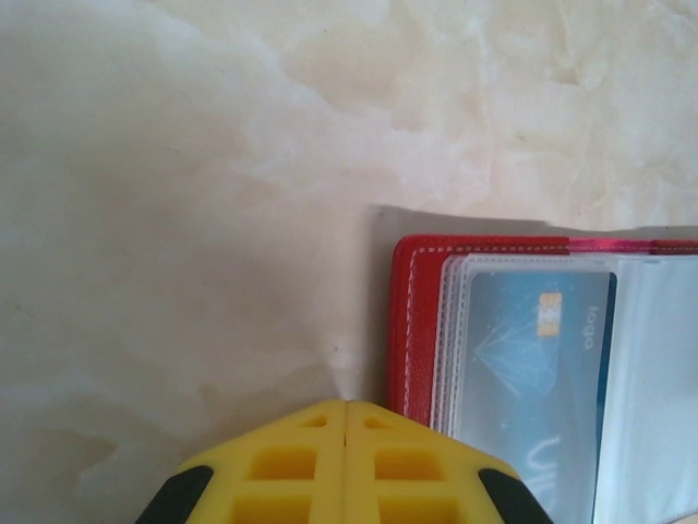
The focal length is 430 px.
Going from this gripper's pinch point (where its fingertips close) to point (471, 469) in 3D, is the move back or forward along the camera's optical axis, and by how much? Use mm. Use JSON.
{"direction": "back", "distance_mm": 30}

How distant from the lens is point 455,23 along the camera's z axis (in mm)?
100

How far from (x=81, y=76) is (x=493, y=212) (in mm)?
93

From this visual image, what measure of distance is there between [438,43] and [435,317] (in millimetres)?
63

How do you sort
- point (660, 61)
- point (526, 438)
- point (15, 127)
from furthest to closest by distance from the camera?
point (660, 61), point (526, 438), point (15, 127)

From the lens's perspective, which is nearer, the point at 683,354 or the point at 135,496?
the point at 135,496

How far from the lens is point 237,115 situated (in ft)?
0.261

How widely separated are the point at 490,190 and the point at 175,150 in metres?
0.075

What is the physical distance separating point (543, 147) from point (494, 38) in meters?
0.032

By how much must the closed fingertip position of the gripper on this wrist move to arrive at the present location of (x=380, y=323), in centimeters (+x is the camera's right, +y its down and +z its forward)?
(0.8, -2.1, 0.4)

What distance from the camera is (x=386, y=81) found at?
93 millimetres

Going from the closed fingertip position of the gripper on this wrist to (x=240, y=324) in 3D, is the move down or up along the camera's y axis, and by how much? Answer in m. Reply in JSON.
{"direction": "up", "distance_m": 0.023}

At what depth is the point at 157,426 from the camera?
78mm

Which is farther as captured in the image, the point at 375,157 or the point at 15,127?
the point at 375,157

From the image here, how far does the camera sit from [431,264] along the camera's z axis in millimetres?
90

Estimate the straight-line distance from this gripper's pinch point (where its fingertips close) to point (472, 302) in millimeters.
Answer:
38

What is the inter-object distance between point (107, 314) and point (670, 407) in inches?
6.48

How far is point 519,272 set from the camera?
0.327 feet

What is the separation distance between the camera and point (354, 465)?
6.5cm

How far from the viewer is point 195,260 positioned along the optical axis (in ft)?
0.258

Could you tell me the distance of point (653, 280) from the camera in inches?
4.90

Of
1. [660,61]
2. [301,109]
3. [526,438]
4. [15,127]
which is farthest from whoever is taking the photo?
[660,61]

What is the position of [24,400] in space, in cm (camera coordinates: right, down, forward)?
(-5.1, 2.2, 6.9)

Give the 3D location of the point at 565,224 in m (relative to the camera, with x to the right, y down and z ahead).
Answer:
(0.065, -0.012, 0.124)

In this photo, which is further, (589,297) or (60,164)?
(589,297)

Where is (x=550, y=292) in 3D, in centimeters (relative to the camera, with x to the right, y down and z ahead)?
(5.1, 0.6, 10.5)

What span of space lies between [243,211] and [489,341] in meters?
0.062
